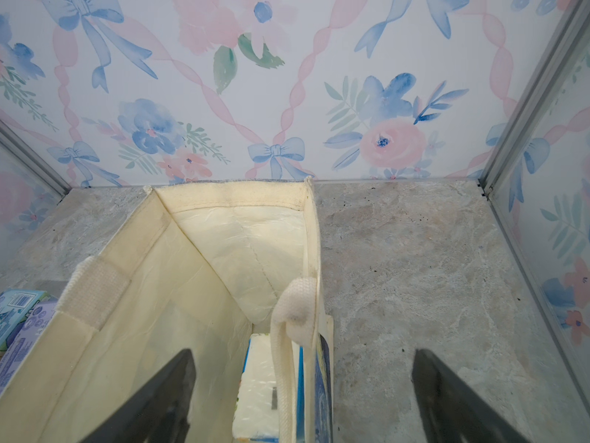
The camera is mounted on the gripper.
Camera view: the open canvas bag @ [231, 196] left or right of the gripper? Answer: That's left.
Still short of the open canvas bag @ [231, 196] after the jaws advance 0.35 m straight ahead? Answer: No.
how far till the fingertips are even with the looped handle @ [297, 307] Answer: 0.046 m forward.
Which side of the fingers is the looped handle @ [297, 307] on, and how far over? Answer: Close to 0.008 m left.
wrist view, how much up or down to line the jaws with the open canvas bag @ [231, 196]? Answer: Moving 0.007 m up aligns it.
